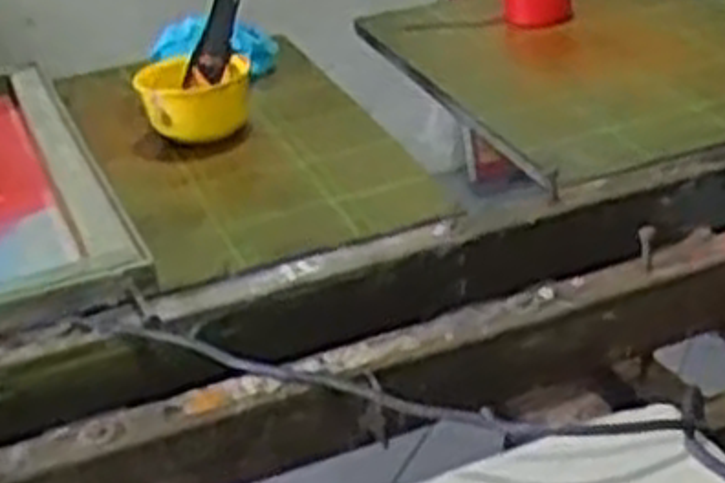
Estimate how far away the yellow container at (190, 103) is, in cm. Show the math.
Edge pixels: (133, 88), (250, 88)
Actual size ≈ 11.8 cm
Size in pixels = 250 - 133 = 117 px
Focal length ≈ 1310 px
Distance = focal length * actual size / size in pixels = 1310 * 11.8 / 117 = 132.1 cm
